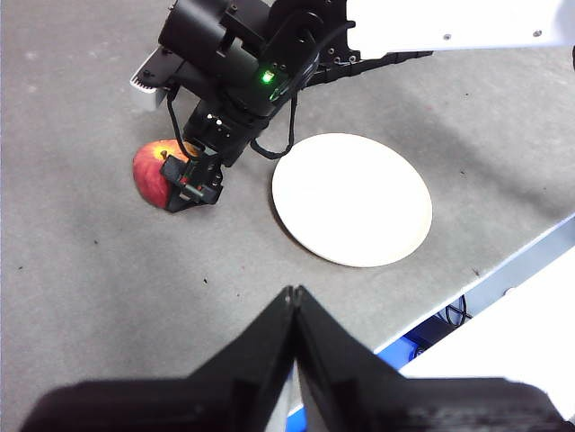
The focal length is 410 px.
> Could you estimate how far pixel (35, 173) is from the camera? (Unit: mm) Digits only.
472
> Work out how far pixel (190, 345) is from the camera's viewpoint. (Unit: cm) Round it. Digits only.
39
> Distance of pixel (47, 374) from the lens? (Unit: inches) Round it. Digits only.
14
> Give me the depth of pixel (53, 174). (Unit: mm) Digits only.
475
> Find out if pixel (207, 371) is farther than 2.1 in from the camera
yes
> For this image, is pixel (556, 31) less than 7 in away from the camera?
no
